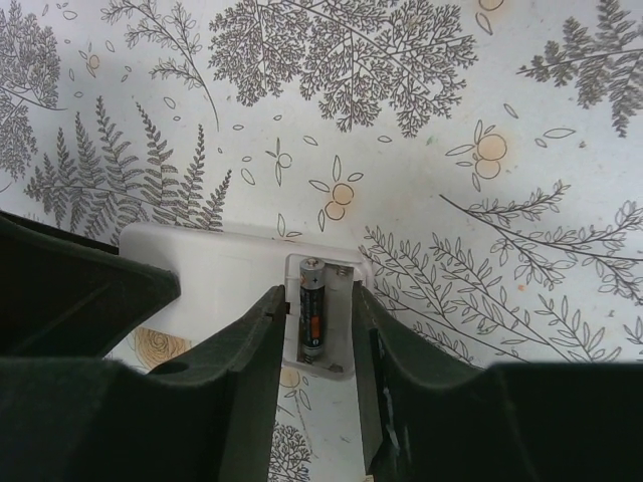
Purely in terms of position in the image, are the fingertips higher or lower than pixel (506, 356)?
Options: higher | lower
higher
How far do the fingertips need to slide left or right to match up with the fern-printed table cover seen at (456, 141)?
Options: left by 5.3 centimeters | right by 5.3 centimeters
right by 5.3 centimeters
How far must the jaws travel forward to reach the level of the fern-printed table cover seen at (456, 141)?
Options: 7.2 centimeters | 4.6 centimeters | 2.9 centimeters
4.6 centimeters
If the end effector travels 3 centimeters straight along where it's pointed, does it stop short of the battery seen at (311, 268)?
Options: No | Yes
No
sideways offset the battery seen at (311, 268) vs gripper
left by 0.3 centimeters
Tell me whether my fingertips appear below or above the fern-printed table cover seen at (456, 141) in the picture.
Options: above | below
below
